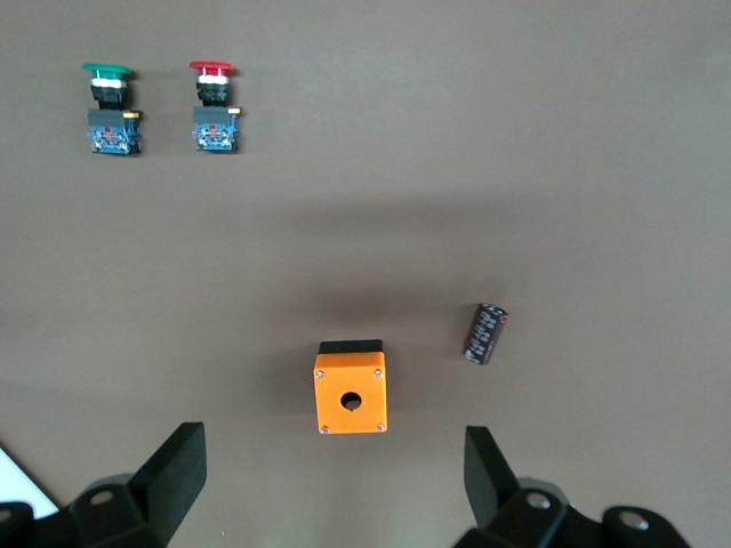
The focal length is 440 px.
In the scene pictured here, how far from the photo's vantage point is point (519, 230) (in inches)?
18.32

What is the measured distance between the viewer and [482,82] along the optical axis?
0.420 m

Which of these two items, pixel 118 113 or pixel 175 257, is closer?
pixel 118 113

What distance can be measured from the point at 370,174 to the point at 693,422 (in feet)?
1.641

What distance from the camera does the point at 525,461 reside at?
1.834 ft

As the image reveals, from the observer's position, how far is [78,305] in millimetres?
490

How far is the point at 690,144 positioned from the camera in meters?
0.438

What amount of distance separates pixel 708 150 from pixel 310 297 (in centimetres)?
43.6

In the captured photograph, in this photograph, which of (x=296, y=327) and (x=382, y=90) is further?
(x=296, y=327)

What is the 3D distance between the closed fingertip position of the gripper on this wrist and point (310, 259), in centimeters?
32.4

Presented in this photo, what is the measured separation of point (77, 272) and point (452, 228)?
409 millimetres

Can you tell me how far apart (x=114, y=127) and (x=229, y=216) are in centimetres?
12.9

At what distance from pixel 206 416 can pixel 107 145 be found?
322mm

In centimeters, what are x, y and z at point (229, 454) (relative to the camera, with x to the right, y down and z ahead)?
(-17.5, 22.6, 55.4)

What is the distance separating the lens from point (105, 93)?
1.300 ft

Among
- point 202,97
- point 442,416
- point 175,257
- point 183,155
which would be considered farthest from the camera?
point 442,416

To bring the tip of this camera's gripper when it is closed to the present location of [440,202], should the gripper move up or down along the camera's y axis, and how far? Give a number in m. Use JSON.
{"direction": "up", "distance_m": 0.135}

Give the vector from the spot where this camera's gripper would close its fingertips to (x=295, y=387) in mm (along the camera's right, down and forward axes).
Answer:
(-76, 73, 360)

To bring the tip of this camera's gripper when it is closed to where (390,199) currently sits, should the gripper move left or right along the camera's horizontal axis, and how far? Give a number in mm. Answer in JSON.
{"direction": "right", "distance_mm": 33}

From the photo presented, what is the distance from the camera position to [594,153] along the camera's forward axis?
1.448 ft

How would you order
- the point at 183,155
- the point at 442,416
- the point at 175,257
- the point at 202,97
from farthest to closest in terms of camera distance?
the point at 442,416 > the point at 175,257 > the point at 183,155 > the point at 202,97

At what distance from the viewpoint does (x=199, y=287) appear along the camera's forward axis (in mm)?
484

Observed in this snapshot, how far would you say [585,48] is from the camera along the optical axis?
0.411 metres

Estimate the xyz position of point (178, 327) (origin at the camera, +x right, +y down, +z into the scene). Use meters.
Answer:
(-0.215, 0.058, 0.499)

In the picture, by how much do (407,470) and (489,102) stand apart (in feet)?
1.458

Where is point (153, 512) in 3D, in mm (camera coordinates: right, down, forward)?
(-56, 62, 115)

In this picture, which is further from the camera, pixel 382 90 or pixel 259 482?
pixel 259 482
